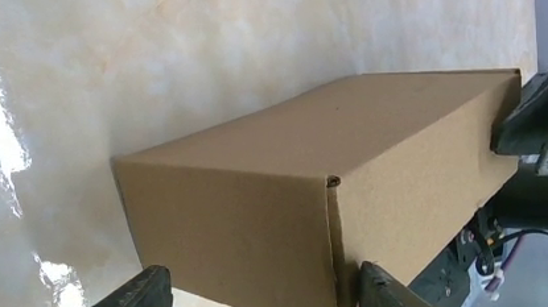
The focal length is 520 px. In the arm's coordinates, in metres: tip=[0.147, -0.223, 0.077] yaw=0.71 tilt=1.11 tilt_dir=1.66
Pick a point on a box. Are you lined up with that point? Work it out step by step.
Box: at (266, 207)
Spot straight below the gripper: (121, 256)
Offset right in the picture ≈ 0.001 m
Offset up in the picture ≈ 0.021 m
Picture right, in the arm's axes = (cos(yaw), sin(yaw)) = (cos(0.71), sin(0.71)) = (0.758, 0.652)
Picture up, in the arm's axes = (-sin(yaw), cos(yaw)) = (-0.652, 0.758)
Move = offset right × picture right + offset up × picture up = 0.001 × (0.758, 0.652) + 0.021 × (-0.652, 0.758) = (-0.013, 0.017) m
Target = tip + move = (0.147, -0.223) + (-0.013, 0.017) = (0.134, -0.206) m
Distance to move = √((-0.013)² + 0.017²) = 0.021 m
Lined up (within 0.02 m)? 0.021 ≥ 0.02, so no
